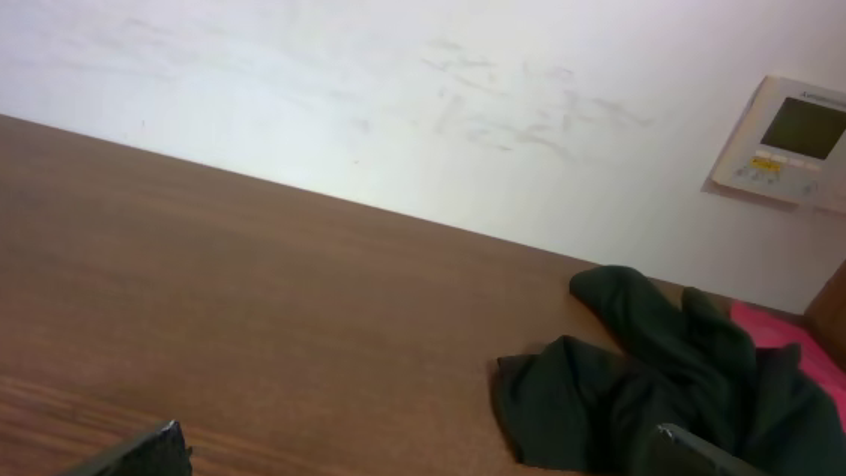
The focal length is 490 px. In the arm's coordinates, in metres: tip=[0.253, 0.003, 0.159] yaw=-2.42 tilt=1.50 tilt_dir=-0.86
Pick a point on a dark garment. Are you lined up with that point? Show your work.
Dark garment: pixel (585, 400)
Going straight down, the gripper lands: below the picture
Error right in the picture ≈ 0.166 m
Error up in the picture ≈ 0.208 m
Picture right, in the arm's axes = (cos(yaw), sin(yaw)) = (cos(-2.42), sin(-2.42)) = (-0.751, -0.661)
Picture up, in the arm's axes = (-sin(yaw), cos(yaw)) = (0.661, -0.751)
Move = error right × picture right + error up × picture up = 0.166 × (-0.751, -0.661) + 0.208 × (0.661, -0.751) = (0.013, -0.266) m
Goal = tip + move = (0.253, 0.003) + (0.013, -0.266) = (0.266, -0.263) m
Length of the move = √(0.013² + (-0.266)²) = 0.266 m
Lined up (within 0.02 m)? 0.266 ≥ 0.02, so no
